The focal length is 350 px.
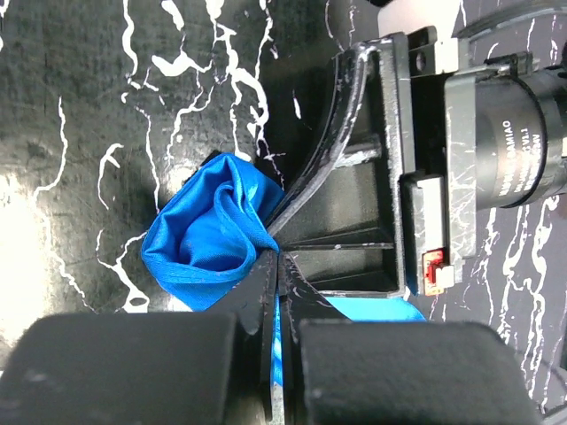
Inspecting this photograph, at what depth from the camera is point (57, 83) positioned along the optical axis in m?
0.131

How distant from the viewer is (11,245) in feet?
0.438

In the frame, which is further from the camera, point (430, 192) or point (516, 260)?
point (516, 260)

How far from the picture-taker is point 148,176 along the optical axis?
0.151 m

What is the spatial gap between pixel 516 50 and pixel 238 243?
0.246 metres

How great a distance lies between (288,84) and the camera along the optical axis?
17.2cm

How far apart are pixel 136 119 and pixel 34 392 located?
0.134 metres

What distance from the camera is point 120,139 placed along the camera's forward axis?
144mm

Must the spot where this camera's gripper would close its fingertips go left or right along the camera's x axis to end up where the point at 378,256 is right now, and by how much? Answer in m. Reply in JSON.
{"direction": "right", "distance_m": 0.043}

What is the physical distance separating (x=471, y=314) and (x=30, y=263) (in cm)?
29.3

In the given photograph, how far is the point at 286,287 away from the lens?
0.101 meters

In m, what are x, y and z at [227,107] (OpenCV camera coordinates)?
(-0.027, -0.051, 0.161)

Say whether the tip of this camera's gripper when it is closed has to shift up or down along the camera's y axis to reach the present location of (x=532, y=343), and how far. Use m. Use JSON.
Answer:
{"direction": "down", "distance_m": 0.103}

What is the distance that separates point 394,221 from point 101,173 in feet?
0.397

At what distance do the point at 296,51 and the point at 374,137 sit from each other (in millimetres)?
73

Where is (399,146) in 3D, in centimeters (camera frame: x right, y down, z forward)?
(4.1, -2.5, 12.3)

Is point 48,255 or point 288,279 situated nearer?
point 288,279

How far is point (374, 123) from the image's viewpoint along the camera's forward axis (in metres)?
0.127

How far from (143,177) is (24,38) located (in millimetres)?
64

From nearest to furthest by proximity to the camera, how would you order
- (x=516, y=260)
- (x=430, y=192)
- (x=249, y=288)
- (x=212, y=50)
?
(x=249, y=288)
(x=430, y=192)
(x=212, y=50)
(x=516, y=260)

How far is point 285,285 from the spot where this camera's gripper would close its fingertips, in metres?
0.046

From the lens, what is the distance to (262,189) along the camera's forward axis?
154mm

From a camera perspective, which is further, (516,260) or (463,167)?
(516,260)

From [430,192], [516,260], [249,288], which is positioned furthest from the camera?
[516,260]

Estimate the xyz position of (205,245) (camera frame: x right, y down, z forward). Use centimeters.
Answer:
(-3.3, 1.2, 14.3)

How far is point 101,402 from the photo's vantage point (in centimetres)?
3.0

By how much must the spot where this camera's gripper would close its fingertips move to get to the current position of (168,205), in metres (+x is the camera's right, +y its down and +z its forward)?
(-0.049, -0.024, 0.002)
